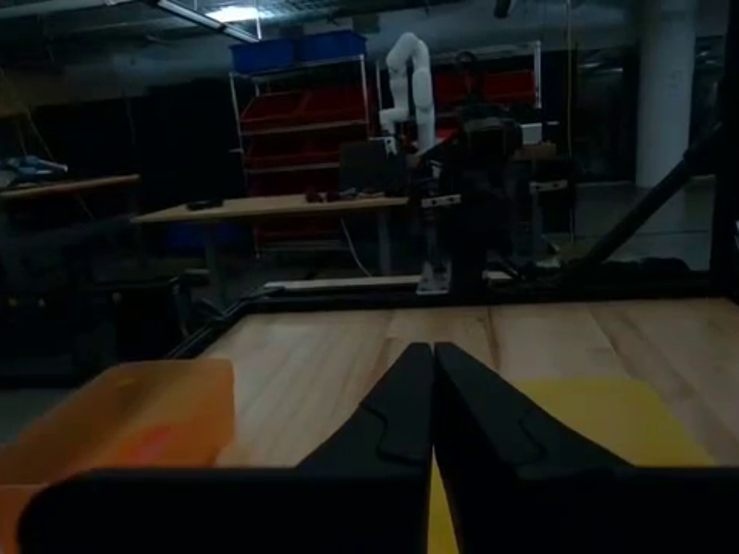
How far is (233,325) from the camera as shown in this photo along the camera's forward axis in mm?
776

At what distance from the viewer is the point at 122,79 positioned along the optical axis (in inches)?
165.59

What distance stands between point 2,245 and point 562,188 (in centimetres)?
350.4

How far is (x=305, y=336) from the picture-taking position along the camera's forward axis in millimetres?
705

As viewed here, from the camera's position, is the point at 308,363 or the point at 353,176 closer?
the point at 308,363

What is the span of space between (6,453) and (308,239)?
3596 millimetres

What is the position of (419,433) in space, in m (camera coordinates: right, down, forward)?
(0.007, 0.021, 0.066)

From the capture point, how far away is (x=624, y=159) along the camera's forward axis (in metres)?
4.703

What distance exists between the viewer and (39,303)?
8.560 ft

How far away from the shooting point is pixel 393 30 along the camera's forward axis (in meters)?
4.359

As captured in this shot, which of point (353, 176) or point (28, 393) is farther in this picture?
point (353, 176)

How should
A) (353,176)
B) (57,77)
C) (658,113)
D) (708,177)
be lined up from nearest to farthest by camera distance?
(708,177) → (353,176) → (57,77) → (658,113)

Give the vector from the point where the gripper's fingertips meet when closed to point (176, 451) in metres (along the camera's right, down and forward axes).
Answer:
(-0.161, 0.112, 0.272)

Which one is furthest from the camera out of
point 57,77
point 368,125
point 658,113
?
point 658,113

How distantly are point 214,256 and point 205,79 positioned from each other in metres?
1.512

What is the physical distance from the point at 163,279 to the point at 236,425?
2.195 meters

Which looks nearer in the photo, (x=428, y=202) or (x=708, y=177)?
(x=428, y=202)

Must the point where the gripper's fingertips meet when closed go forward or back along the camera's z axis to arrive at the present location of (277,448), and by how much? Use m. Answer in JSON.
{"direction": "forward", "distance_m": 0.338}

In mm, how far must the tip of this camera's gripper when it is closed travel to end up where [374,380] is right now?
454

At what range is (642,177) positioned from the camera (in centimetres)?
475.1

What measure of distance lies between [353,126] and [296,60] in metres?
0.704

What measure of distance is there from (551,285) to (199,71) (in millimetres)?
4185

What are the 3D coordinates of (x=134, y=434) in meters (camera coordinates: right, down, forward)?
(-0.229, 0.154, 0.493)

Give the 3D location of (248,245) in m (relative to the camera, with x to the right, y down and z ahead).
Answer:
(-0.969, -0.254, 4.068)

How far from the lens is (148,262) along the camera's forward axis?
153.41 inches

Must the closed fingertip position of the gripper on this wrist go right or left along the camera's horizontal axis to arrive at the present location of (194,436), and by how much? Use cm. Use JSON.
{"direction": "left", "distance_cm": 15.6}

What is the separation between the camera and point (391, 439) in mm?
64
